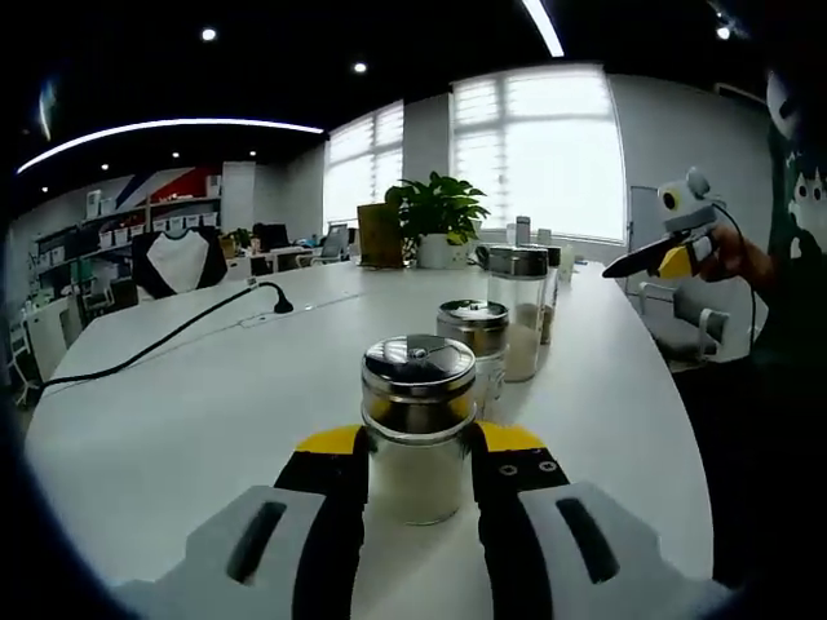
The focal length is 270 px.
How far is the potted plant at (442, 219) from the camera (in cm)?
99.2
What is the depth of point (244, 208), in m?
3.953
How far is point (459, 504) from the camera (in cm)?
10.8
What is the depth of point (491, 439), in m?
0.090
